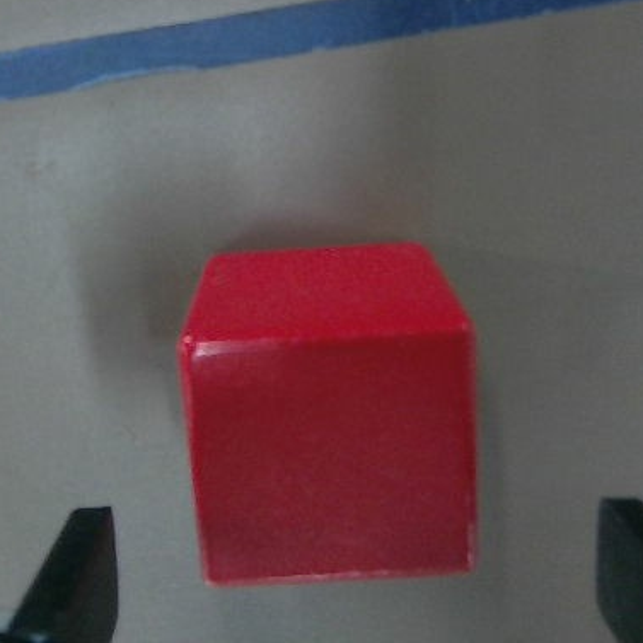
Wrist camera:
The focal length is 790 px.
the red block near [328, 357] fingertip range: 0.048 meters.
